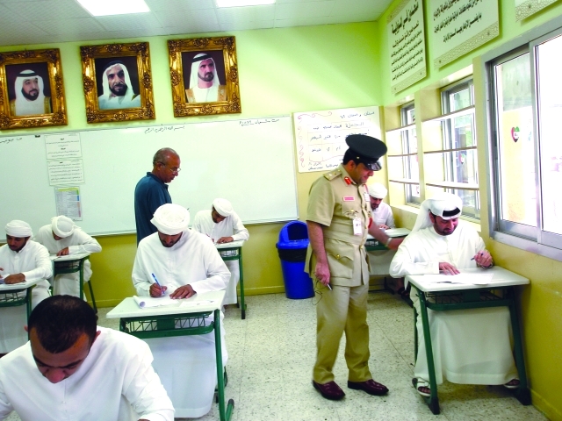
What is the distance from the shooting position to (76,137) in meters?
5.68

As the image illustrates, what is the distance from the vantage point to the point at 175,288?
295 cm

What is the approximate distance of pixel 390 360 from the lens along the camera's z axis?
3.57 metres

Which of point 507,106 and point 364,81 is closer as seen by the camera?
point 507,106

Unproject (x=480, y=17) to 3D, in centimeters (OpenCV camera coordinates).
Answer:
(131, -126, 310)

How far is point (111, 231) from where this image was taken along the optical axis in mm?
5793

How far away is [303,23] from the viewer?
5.57 metres

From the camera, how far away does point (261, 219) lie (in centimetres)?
585

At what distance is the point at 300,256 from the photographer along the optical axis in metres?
5.44

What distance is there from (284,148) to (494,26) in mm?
3186

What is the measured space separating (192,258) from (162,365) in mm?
666

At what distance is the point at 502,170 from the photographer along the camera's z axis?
3.07 m

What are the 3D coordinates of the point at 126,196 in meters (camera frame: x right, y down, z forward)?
(-1.88, -0.17, 5.78)

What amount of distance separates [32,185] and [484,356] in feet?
17.3

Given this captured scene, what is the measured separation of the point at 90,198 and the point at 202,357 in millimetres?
3709

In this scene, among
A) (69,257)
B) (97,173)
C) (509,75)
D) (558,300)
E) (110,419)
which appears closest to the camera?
(110,419)

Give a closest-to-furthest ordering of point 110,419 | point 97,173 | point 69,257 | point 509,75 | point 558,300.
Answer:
point 110,419
point 558,300
point 509,75
point 69,257
point 97,173

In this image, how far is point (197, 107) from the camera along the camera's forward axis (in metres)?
5.66

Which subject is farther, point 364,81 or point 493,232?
point 364,81

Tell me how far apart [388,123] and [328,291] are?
3384 millimetres

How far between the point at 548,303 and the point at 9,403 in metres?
2.53

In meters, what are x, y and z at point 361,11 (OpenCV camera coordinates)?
(0.90, -2.23, 5.31)

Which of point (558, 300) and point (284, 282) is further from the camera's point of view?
point (284, 282)
